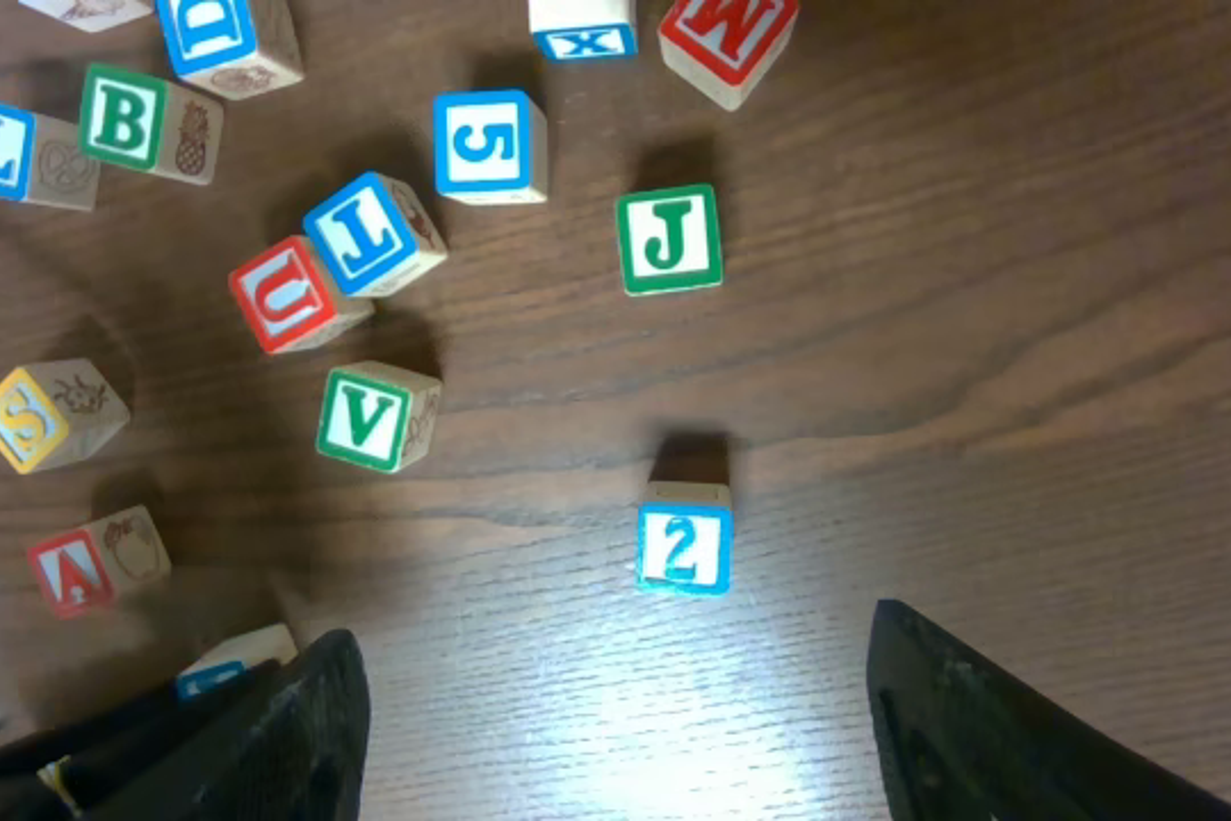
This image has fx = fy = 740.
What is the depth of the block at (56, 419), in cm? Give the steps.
Actual span ≈ 4.1 cm
Edges: (14, 370), (88, 457)
Span in pixels = √((88 − 14)² + (457 − 370)²) = 114 px
Depth = focal length × actual span / span in pixels = 740 × 4.1 / 114 = 26.6 cm
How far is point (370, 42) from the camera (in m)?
0.257
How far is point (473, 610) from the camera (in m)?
0.284
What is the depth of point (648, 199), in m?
0.222
